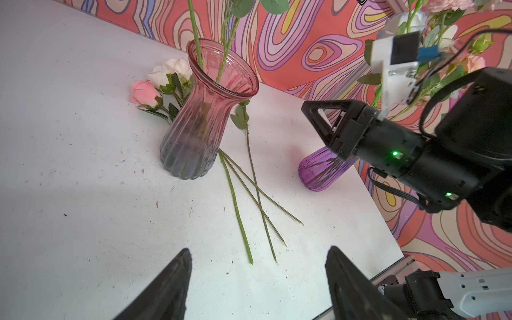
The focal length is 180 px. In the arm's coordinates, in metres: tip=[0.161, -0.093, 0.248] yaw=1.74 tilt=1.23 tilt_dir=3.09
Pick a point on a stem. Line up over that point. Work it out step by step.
Stem: at (248, 249)
Where the gripper would land: (164, 297)
Error right in the picture ~ 0.129 m
Error up in the picture ~ 0.074 m
Picture right, in the arm's axes = (cos(yaw), sin(yaw)) = (cos(1.74), sin(1.74)) = (-0.168, 0.986)
Picture up, in the arm's axes = (-sin(yaw), cos(yaw)) = (-0.986, -0.168)
Move = error right * picture right + error up * picture up = 0.129 * (-0.168, 0.986) + 0.074 * (-0.986, -0.168) = (-0.095, 0.115) m
Target = tip + move = (0.161, -0.093) + (-0.095, 0.115) = (0.066, 0.022) m
Length of the move = sqrt((-0.095)**2 + 0.115**2) = 0.149 m
Lined up before moving (within 0.02 m)? 0.149 >= 0.02, so no
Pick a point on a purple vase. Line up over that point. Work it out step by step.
Purple vase: at (320, 168)
Where the gripper would land: (164, 297)
Error right in the picture ~ 0.315 m
Error up in the picture ~ 0.281 m
Picture right, in the arm's axes = (cos(yaw), sin(yaw)) = (cos(1.74), sin(1.74)) = (-0.168, 0.986)
Picture up, in the arm's axes = (-sin(yaw), cos(yaw)) = (-0.986, -0.168)
Move = error right * picture right + error up * picture up = 0.315 * (-0.168, 0.986) + 0.281 * (-0.986, -0.168) = (-0.330, 0.263) m
Target = tip + move = (0.161, -0.093) + (-0.330, 0.263) = (-0.169, 0.170) m
Length of the move = sqrt((-0.330)**2 + 0.263**2) = 0.422 m
Lined up before moving (within 0.02 m)? 0.422 >= 0.02, so no
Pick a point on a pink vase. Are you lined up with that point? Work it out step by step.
Pink vase: at (189, 147)
Where the gripper would land: (164, 297)
Error right in the picture ~ -0.035 m (as if seen from straight overhead; perspective puts the point's pixel right of the landing spot)
Error up in the picture ~ 0.177 m
Picture right, in the arm's axes = (cos(yaw), sin(yaw)) = (cos(1.74), sin(1.74)) = (-0.168, 0.986)
Picture up, in the arm's axes = (-sin(yaw), cos(yaw)) = (-0.986, -0.168)
Move = error right * picture right + error up * picture up = -0.035 * (-0.168, 0.986) + 0.177 * (-0.986, -0.168) = (-0.169, -0.064) m
Target = tip + move = (0.161, -0.093) + (-0.169, -0.064) = (-0.008, -0.157) m
Length of the move = sqrt((-0.169)**2 + (-0.064)**2) = 0.181 m
Lined up (within 0.02 m)? 0.181 >= 0.02, so no
